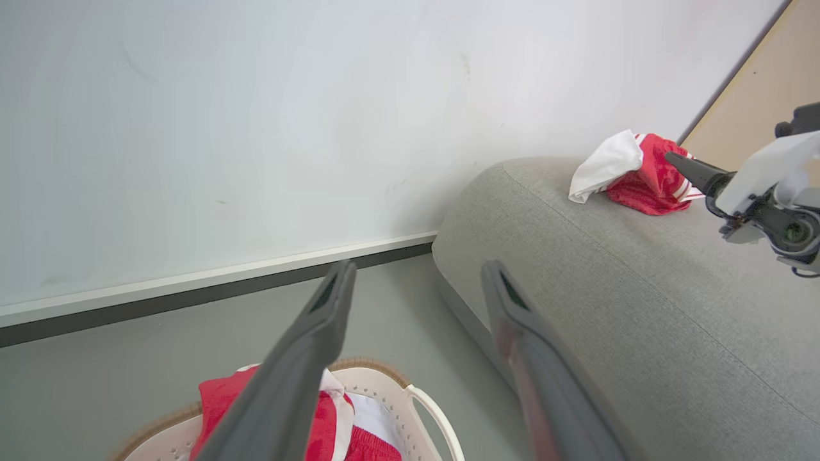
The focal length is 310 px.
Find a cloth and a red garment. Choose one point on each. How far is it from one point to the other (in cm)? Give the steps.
Cloth: pixel (628, 170), depth ≈ 40.0 cm
Red garment: pixel (650, 189), depth ≈ 41.5 cm
Difference across the image ≈ 4.8 cm
Depth difference = 41.5 − 40.0 = 1.5 cm
Distance = √(difference across the image² + depth difference²) = √(4.8² + 1.5²) = 5.0 cm
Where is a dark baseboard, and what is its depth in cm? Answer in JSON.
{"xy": [66, 324], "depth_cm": 41.1}
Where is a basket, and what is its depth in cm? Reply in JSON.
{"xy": [163, 440], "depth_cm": 26.7}
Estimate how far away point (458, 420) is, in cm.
50.4
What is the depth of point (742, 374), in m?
0.302
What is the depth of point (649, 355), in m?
0.345
